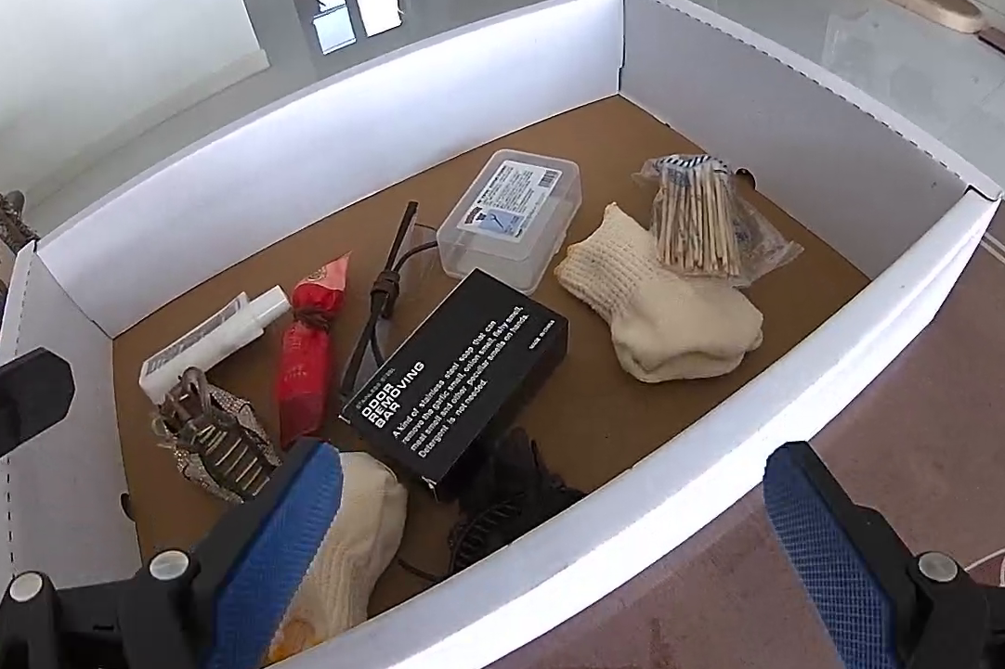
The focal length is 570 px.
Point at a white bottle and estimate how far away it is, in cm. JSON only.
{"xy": [241, 319], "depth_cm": 29.2}
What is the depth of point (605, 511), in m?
0.140
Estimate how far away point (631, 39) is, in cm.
40.8
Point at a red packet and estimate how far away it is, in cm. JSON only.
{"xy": [304, 382], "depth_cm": 26.7}
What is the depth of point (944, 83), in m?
1.493
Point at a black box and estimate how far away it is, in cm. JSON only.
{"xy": [453, 387], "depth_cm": 25.1}
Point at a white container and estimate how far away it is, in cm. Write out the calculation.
Position in the image: (504, 227)
Opposite edges: (465, 194), (559, 245)
Size in pixels = sqrt((559 - 465)**2 + (245 - 194)**2) = 107 px
Real size ~ 6.4 cm
Depth = focal length * real size / size in pixels = 570 * 6.4 / 107 = 34.1 cm
